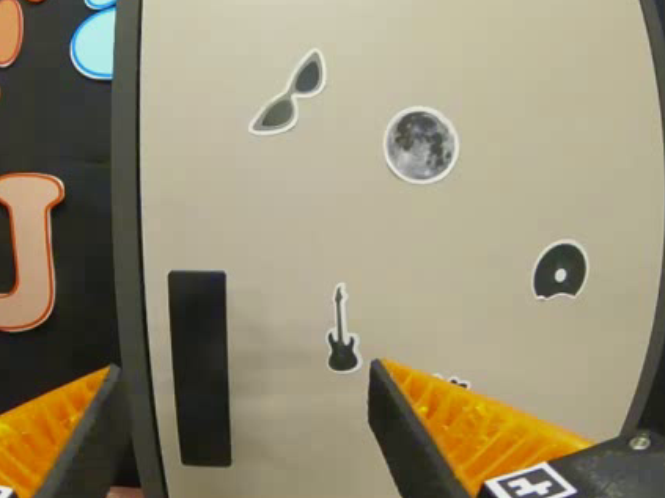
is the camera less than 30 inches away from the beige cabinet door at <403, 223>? yes
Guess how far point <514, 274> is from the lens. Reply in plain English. Point <514, 274> sits 13.1 inches from the camera.
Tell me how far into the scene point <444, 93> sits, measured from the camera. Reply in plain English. The photo places point <444, 93> at a depth of 12.0 inches.
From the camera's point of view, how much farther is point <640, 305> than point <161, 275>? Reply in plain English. Along the depth axis, point <640, 305> lies beyond point <161, 275> by 2.5 inches.
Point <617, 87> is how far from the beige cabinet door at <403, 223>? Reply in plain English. distance from the beige cabinet door at <403, 223> to point <617, 87> is roughly 8.2 inches
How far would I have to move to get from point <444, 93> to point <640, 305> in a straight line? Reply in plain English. The direct distance between point <444, 93> and point <640, 305> works out to 10.1 inches.
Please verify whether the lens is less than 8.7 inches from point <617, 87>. no
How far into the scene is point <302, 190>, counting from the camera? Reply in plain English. The depth of point <302, 190> is 11.8 inches.
